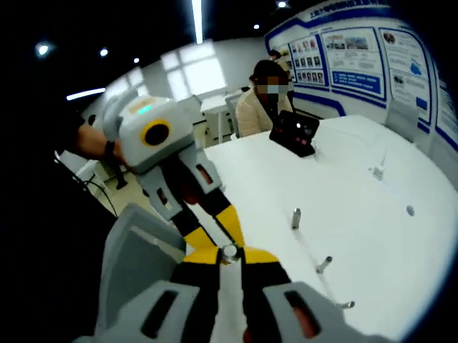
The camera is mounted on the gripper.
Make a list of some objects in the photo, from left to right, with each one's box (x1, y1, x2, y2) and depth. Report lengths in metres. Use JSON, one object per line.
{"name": "gray chair", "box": [96, 204, 186, 334], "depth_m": 0.242}
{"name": "white desk", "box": [201, 95, 227, 144], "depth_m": 1.996}
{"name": "gray chair", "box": [225, 93, 243, 138], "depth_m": 1.172}
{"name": "black tablet", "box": [269, 111, 319, 157], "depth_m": 0.515}

